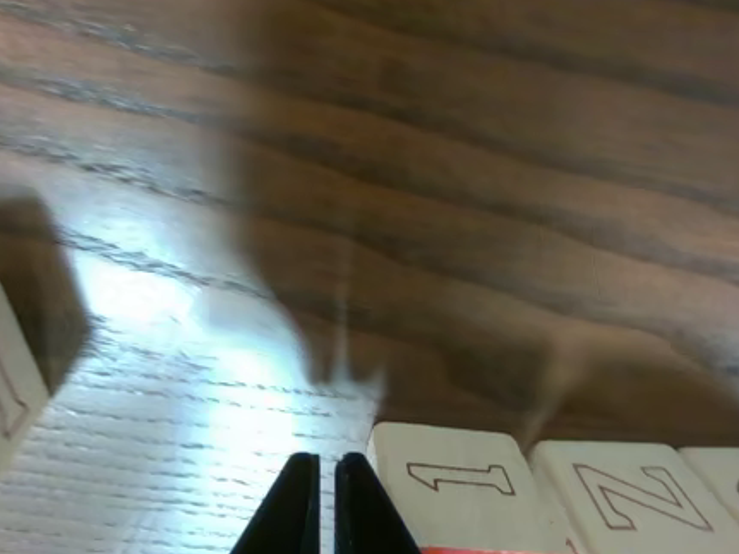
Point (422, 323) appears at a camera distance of 0.104 m.
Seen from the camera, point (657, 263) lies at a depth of 0.103 m.
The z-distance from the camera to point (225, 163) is 0.089 m.
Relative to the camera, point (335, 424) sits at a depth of 0.111 m.
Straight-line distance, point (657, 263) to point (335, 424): 0.067 m.
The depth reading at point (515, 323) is 0.106 m.
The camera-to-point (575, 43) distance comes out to 0.087 m.
